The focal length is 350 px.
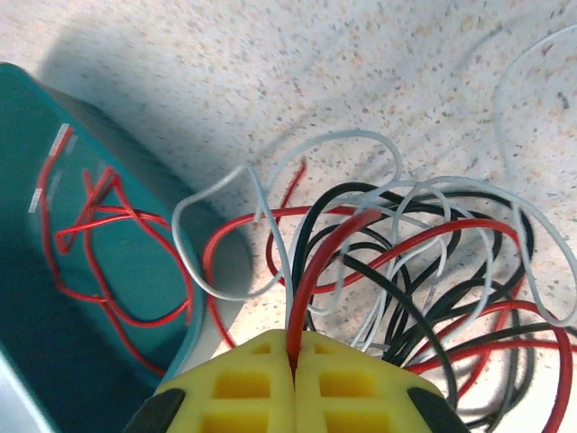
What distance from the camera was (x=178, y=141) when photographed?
0.25m

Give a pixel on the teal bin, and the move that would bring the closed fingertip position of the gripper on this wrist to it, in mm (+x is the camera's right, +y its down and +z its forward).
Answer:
(54, 362), offset (-162, 63, 146)

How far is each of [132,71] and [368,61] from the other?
0.18 meters

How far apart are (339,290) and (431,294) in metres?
0.05

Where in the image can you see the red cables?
(100, 244)

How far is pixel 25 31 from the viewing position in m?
0.32

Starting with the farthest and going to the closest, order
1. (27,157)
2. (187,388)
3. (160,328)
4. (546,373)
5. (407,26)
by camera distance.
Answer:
(27,157) > (160,328) > (407,26) > (546,373) > (187,388)

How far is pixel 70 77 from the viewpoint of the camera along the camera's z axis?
0.970ft

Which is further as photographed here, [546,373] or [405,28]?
[405,28]

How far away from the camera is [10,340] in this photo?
0.24 m

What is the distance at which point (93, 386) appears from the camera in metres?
0.24

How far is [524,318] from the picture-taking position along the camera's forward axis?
0.526ft

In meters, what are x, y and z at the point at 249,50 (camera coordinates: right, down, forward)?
(-0.025, -0.106, 0.220)

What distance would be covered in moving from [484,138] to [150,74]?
0.23 metres

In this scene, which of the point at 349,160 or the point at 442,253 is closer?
the point at 442,253

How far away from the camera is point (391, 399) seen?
0.199 ft

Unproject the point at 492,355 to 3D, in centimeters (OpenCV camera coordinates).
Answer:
(9.6, 6.4, 16.5)

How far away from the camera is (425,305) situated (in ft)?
0.58

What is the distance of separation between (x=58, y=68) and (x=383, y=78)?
28.3cm
